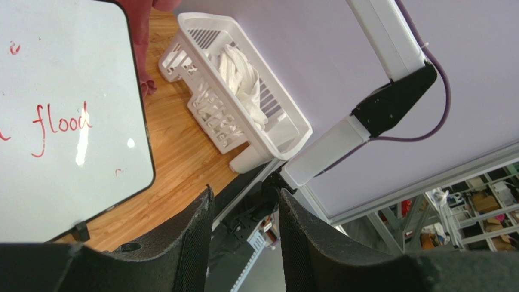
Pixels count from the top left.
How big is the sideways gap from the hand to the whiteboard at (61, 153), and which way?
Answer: Left 0.240 m.
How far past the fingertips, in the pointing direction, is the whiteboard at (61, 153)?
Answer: Roughly 0.148 m.
